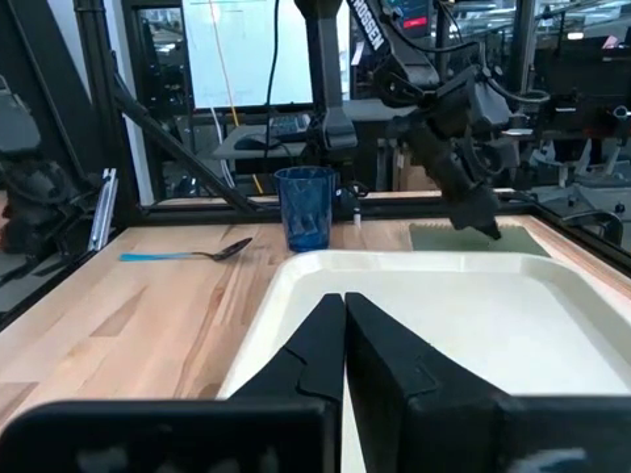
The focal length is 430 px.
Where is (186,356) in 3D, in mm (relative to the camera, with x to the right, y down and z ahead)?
(-122, 113, 398)

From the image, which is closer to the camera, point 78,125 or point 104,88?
point 104,88

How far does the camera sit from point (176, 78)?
3410mm

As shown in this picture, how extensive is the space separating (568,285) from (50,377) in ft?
1.79

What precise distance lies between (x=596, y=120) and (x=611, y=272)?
2.07 metres

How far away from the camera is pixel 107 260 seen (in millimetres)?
618

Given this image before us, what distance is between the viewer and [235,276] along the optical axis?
1.824 ft

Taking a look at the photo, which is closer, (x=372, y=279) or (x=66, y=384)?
(x=66, y=384)

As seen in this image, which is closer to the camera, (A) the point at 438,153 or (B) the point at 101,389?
(B) the point at 101,389

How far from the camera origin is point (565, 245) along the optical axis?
61.9 cm

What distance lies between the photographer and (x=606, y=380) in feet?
1.16

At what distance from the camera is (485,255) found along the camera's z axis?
0.55m

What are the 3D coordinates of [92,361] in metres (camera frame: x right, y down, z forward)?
(-0.210, 0.118, 0.394)

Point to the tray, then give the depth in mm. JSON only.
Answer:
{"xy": [561, 309], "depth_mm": 455}

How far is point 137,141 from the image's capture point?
0.77 metres

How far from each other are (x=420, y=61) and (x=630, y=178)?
147.28 inches

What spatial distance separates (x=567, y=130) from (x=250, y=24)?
2.09 metres

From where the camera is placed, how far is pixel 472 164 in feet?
1.82
